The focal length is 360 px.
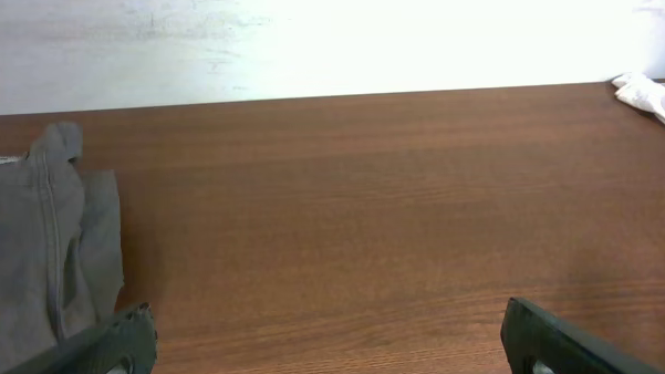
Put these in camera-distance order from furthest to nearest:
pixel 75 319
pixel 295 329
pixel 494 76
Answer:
pixel 494 76
pixel 295 329
pixel 75 319

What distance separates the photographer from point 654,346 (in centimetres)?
36.0

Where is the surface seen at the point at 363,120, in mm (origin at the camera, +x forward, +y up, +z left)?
(591, 109, -51)

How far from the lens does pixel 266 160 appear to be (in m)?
0.52

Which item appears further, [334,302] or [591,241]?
[591,241]

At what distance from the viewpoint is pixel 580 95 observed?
65.6 cm

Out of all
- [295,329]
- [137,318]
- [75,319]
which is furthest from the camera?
[295,329]

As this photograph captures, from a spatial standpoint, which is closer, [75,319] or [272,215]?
[75,319]

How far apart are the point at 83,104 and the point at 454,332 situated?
2.101 ft

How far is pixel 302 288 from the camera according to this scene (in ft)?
1.29

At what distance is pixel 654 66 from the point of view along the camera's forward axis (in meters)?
0.68

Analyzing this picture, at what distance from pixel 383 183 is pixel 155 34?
39.0 centimetres

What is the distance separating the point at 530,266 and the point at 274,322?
30.1 cm

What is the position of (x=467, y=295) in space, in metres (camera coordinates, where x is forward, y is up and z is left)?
(0.392, -0.120, -0.149)

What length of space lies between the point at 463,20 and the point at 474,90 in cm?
13.9

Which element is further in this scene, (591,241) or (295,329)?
(591,241)

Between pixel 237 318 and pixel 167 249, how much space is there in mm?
126

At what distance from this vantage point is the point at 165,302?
379 millimetres

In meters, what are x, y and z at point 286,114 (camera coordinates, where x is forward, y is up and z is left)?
(0.595, 0.119, 0.076)

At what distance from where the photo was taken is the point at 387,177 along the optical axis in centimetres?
50.7

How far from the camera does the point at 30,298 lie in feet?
0.97

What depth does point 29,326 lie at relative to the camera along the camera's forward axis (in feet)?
0.93

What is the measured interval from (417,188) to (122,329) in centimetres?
44.7
